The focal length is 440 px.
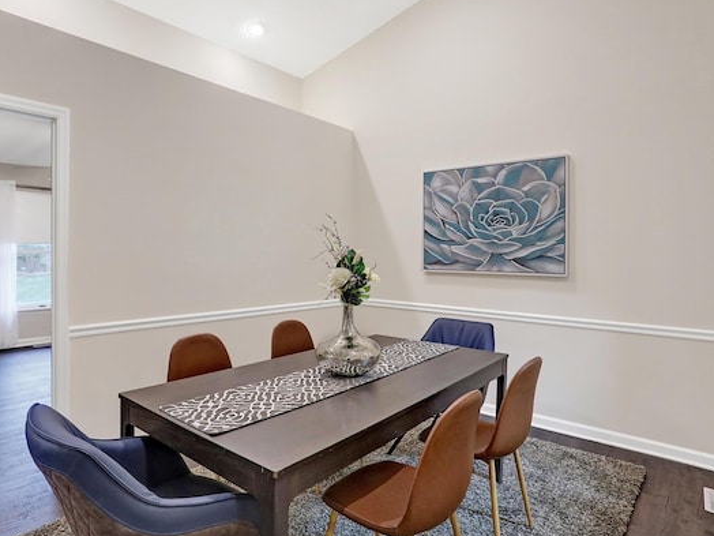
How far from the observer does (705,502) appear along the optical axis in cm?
253

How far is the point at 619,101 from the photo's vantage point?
10.4 feet

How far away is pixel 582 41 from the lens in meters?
3.29

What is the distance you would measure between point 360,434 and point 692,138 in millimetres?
2886

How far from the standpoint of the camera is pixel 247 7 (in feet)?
12.4

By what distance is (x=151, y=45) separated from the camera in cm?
377

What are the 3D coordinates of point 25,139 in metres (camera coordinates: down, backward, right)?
(-1.49, -4.86, -3.85)

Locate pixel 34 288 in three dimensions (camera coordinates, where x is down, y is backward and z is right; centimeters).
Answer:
(30, -614, -470)

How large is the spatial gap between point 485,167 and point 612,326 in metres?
1.50

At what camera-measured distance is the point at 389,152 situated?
14.1 feet

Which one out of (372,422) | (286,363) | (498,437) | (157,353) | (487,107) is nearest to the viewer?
(372,422)

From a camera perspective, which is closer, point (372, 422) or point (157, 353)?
point (372, 422)

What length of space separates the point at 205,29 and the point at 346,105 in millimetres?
1531

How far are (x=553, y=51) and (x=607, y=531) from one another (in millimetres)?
3116

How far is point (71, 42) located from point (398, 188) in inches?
109

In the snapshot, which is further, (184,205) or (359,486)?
(184,205)

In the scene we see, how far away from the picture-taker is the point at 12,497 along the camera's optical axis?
2.29 m

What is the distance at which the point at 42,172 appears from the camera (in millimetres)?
6033

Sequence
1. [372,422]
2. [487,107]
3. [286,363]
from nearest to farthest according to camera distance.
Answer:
[372,422] < [286,363] < [487,107]

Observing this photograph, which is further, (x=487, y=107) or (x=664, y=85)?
(x=487, y=107)

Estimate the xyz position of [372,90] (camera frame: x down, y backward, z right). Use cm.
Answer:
(-176, -440, 15)

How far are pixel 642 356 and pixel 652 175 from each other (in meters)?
1.21

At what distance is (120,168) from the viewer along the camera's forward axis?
8.82ft
